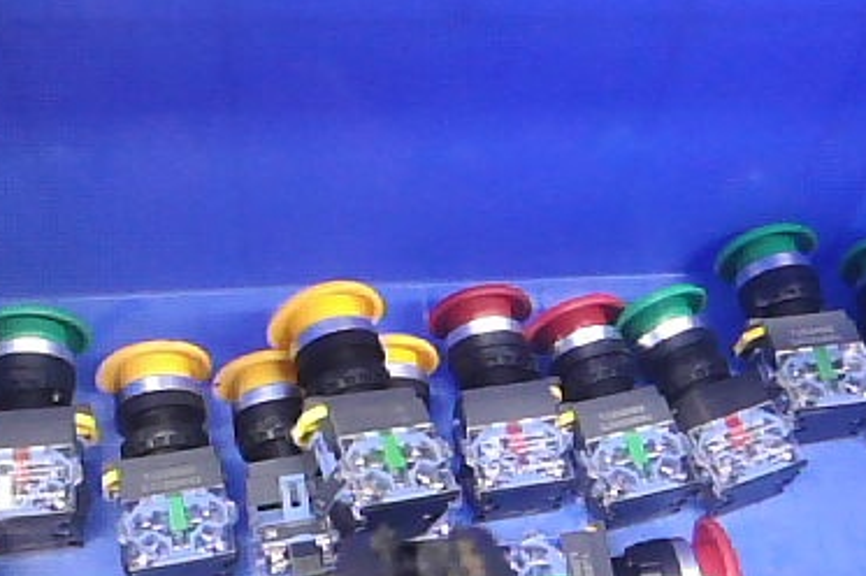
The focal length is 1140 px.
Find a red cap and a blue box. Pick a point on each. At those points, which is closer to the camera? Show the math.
Red cap: pixel (600, 307), depth: about 40.0 cm
Blue box: pixel (149, 121), depth: about 35.2 cm
Compare the depths: 35.2 < 40.0
Closer: blue box
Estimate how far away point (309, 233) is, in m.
0.404
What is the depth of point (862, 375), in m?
0.398
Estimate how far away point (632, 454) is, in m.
0.377
